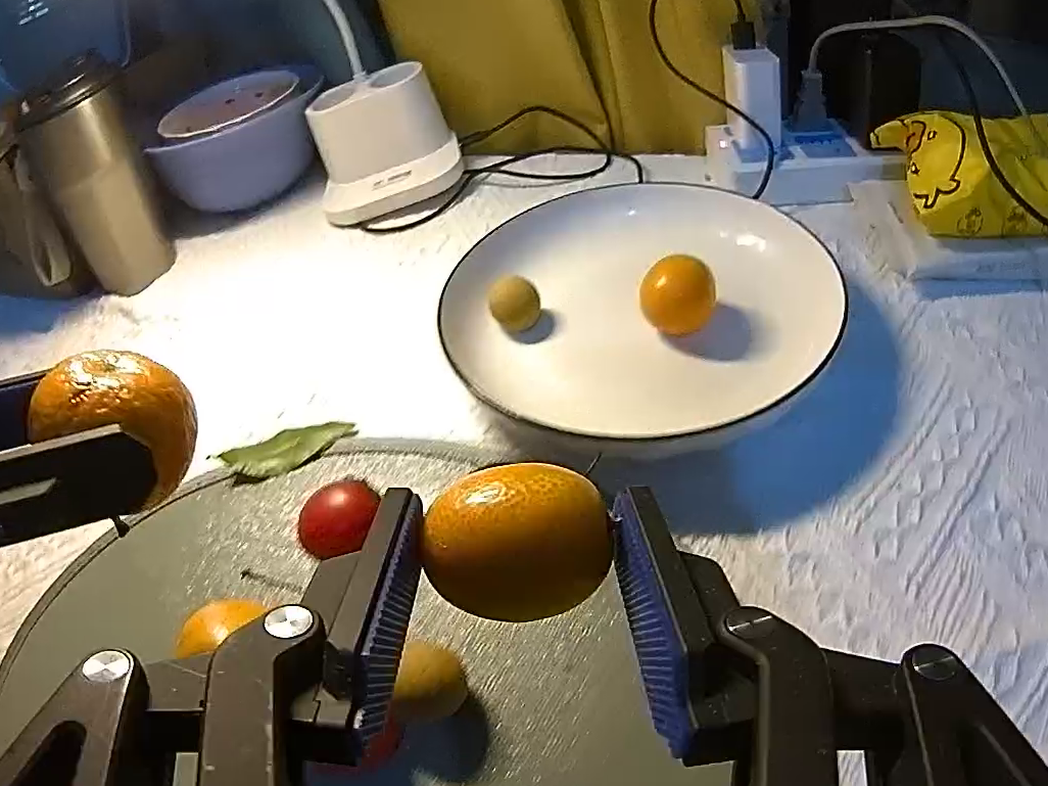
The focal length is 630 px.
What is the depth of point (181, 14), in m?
0.47
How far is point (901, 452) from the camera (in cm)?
20.8
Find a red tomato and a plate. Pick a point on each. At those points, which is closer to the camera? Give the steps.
Red tomato: at (334, 520), depth ≈ 20.0 cm
Plate: at (589, 377), depth ≈ 26.3 cm
Compare the depths: 20.0 < 26.3
Closer: red tomato
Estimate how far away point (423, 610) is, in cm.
19.5
